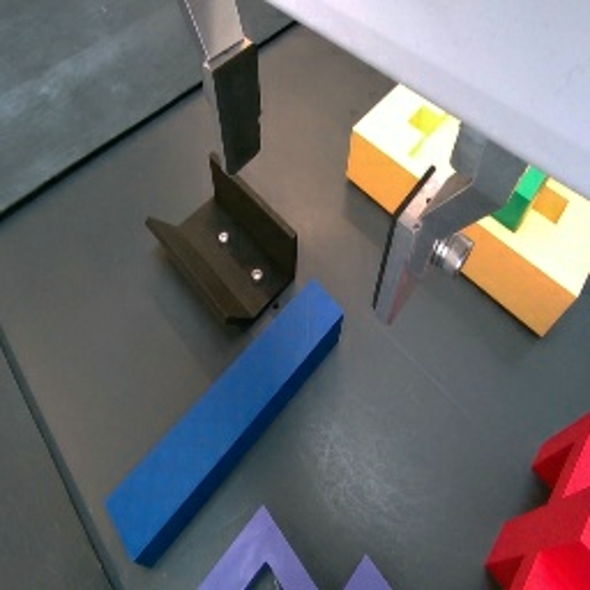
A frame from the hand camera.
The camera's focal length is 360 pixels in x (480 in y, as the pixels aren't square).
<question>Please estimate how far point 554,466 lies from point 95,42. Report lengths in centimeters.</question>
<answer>Around 56.5 cm.</answer>
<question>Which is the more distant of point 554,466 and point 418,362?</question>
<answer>The farther one is point 418,362.</answer>
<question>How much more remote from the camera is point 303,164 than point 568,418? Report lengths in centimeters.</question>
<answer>Around 13.3 cm, I think.</answer>
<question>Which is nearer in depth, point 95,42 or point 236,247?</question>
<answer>Point 236,247, by the look of it.</answer>
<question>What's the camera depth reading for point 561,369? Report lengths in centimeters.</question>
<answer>It's about 31.8 cm away.</answer>
